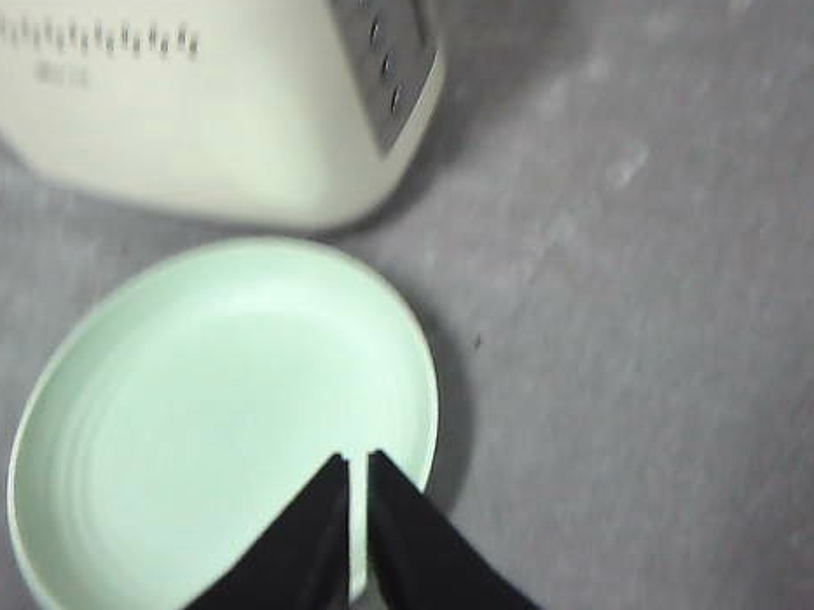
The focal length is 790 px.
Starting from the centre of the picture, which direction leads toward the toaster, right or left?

left

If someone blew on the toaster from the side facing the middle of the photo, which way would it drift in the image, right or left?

left

